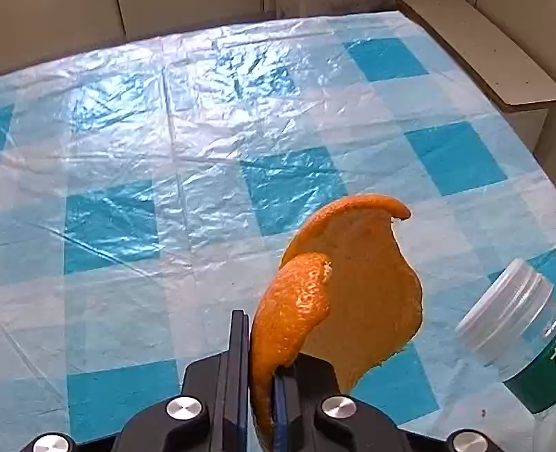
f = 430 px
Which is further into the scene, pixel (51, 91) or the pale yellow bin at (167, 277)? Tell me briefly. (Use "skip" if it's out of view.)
skip

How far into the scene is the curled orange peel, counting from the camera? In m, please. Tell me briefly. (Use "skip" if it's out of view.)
From where the picture was taken, the curled orange peel is about 0.127 m away.

